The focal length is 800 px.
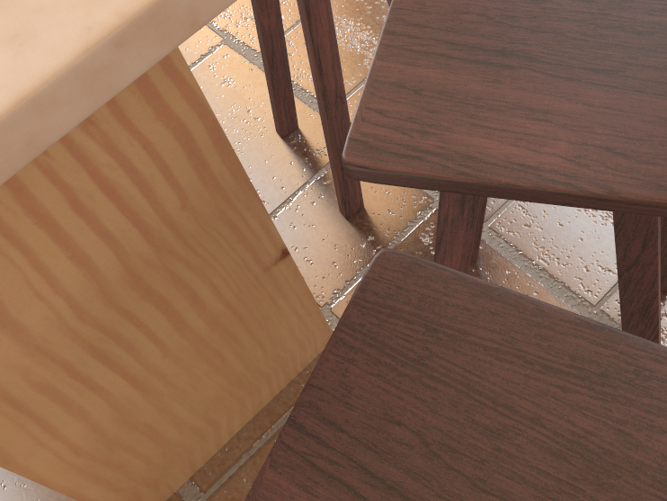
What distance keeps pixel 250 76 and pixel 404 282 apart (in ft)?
4.79

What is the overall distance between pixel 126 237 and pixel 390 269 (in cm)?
44

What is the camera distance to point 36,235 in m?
0.96

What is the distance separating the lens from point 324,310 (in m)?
1.74

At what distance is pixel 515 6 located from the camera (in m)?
0.92

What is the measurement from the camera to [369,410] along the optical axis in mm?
724

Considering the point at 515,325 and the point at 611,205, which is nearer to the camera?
the point at 515,325

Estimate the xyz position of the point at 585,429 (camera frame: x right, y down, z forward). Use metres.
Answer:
(0.21, 0.15, 0.68)

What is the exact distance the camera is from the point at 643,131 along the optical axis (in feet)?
2.63

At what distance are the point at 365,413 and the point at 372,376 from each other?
0.11 feet

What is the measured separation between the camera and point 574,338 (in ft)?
2.34

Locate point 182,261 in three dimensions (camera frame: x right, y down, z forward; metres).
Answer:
(-0.22, 0.02, 1.19)

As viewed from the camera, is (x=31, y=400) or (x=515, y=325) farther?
(x=31, y=400)

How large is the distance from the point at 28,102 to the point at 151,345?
87 centimetres

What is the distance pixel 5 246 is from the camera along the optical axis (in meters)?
0.94

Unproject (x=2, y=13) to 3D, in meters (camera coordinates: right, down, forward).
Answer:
(-0.19, -0.14, 0.47)

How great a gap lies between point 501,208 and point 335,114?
17.7 inches

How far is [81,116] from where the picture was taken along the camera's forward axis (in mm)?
460

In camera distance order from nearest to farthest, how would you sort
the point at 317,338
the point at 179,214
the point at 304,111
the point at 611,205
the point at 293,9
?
1. the point at 611,205
2. the point at 179,214
3. the point at 317,338
4. the point at 304,111
5. the point at 293,9

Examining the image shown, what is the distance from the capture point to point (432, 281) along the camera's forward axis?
0.77 m

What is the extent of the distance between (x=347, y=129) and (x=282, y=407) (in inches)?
23.1

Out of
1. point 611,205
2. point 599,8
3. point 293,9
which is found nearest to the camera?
point 611,205

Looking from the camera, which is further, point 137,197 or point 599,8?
point 137,197
